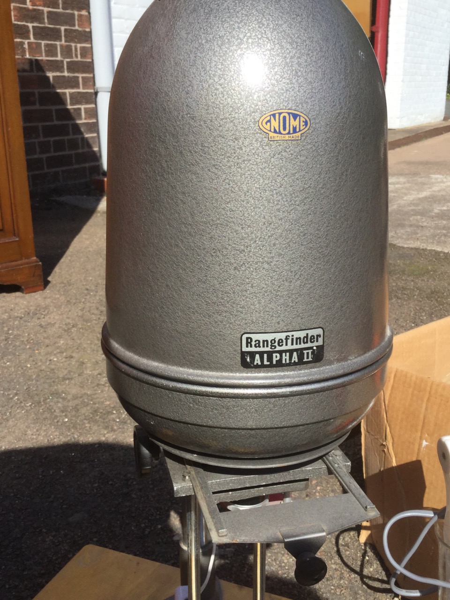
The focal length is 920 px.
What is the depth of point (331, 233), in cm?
59.4
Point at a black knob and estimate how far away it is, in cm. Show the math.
Position in the image: (145, 452)
Edge pixels: (140, 426), (147, 475)
Apparent size = sqrt((147 - 140)^2 + (475 - 426)^2) = 49 px
True size ≈ 3.7 cm
Distance = focal length * true size / apparent size = 920 * 3.7 / 49 = 69.5 cm
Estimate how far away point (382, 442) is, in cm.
101.6
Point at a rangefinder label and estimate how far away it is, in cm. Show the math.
Position in the image: (281, 348)
Edge pixels: (240, 353), (323, 344)
Apparent size = sqrt((323 - 240)^2 + (353 - 344)^2) = 83 px
True size ≈ 5.3 cm
Distance = focal length * true size / apparent size = 920 * 5.3 / 83 = 58.7 cm
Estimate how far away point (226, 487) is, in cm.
63.6
